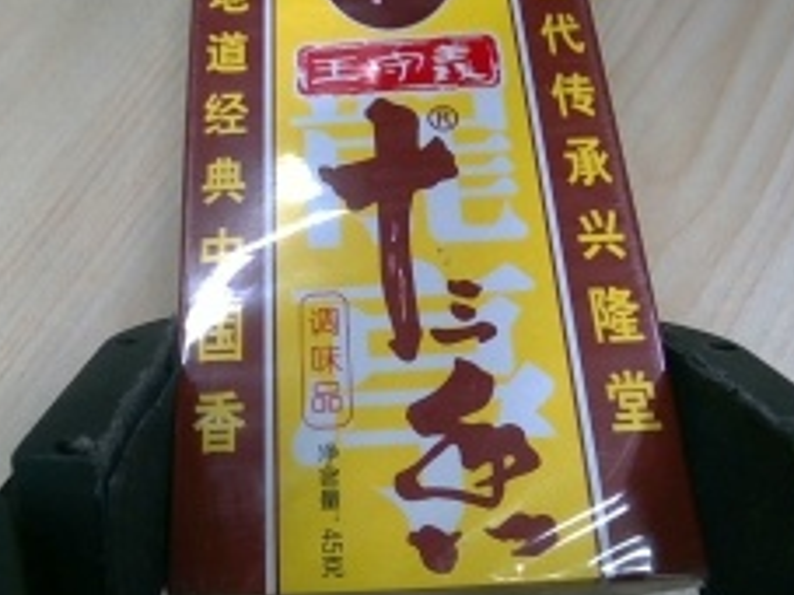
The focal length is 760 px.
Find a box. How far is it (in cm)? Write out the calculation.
Location: (421, 257)
Opposite edges: (183, 257), (641, 257)
Size in pixels = 641 - 183 = 458 px
True size ≈ 5.2 cm
Distance = focal length * true size / size in pixels = 760 * 5.2 / 458 = 8.6 cm
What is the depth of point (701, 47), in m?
0.13
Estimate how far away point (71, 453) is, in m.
0.07
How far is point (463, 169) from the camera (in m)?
0.09
